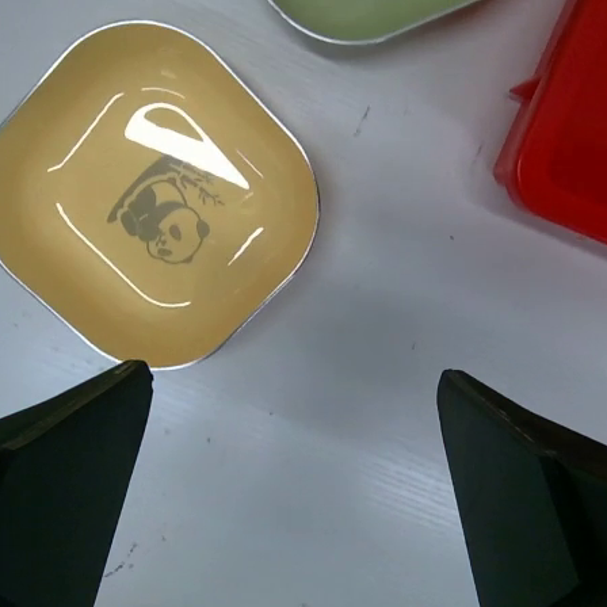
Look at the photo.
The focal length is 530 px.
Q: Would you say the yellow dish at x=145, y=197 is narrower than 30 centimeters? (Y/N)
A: Y
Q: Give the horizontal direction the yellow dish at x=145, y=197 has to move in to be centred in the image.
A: right
